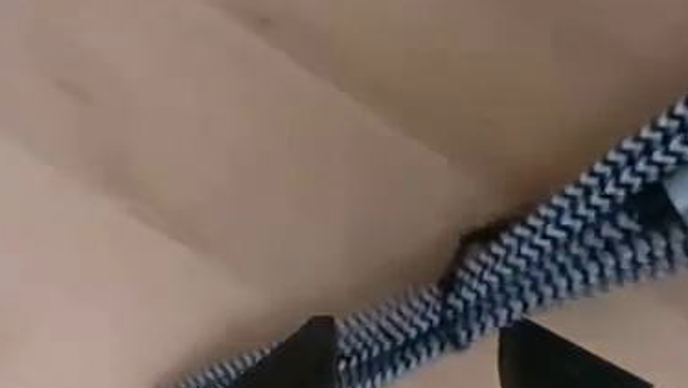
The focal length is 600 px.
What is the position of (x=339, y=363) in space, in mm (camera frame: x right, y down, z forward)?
(-1, 32, 111)

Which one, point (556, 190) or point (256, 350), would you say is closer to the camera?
point (556, 190)

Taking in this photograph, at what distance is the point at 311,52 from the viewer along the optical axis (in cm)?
9.9

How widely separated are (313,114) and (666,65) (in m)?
0.056

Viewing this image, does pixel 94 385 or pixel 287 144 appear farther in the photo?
pixel 94 385

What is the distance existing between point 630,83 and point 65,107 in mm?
98

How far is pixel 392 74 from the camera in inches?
3.86

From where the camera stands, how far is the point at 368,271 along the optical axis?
0.114 meters

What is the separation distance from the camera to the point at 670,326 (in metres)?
0.106

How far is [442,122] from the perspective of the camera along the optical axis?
9.9 centimetres

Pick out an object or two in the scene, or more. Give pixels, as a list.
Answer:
- braided silver-grey USB-C cable (615, 203)

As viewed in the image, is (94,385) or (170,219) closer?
(170,219)

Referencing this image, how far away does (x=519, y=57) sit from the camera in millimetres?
93

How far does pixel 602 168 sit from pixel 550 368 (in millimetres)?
30

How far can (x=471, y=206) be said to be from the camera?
104mm

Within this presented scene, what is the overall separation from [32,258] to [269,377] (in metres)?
0.080

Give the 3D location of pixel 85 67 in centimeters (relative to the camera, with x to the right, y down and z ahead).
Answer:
(-4.6, -2.2, 10.9)

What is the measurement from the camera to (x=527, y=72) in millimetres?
93
